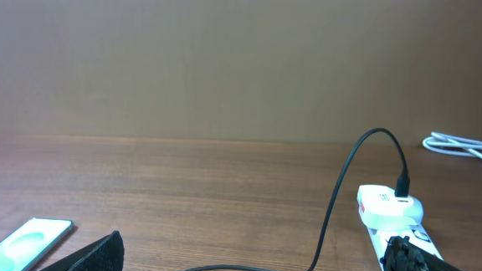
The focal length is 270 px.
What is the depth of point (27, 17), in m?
0.58
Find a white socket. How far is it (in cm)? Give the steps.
Location: (391, 207)
Endpoints: (369, 234), (423, 213)
Apparent size = sqrt((423 - 369)^2 + (234 - 213)^2) = 58 px
Real size: about 6.9 cm
Depth = focal length * real size / apparent size = 270 * 6.9 / 58 = 32.1 cm
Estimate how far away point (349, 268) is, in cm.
31.2
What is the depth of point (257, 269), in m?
0.31
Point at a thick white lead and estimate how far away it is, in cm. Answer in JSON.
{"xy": [474, 150], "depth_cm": 56.5}
